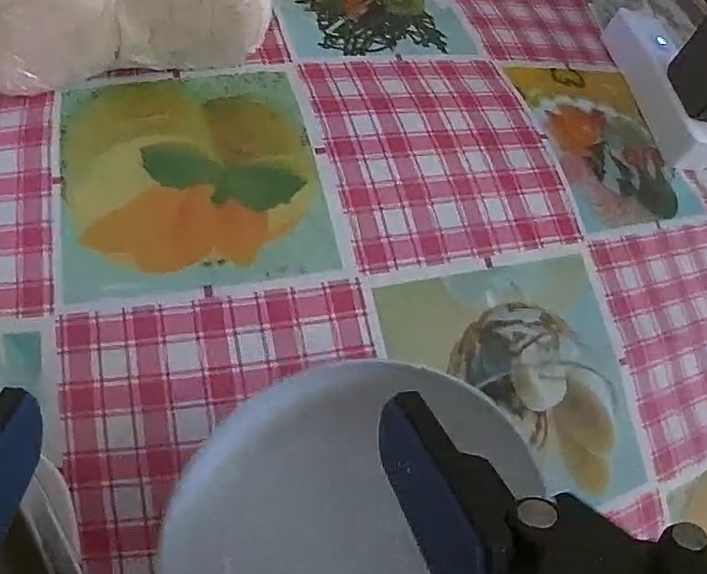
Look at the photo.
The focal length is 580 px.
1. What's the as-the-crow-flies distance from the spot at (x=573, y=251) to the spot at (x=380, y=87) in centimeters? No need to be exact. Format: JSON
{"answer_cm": 13}
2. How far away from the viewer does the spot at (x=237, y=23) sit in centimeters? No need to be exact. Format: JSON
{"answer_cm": 24}
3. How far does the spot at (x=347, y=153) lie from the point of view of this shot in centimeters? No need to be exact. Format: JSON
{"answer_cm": 26}
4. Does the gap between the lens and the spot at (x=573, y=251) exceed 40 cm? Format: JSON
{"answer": false}
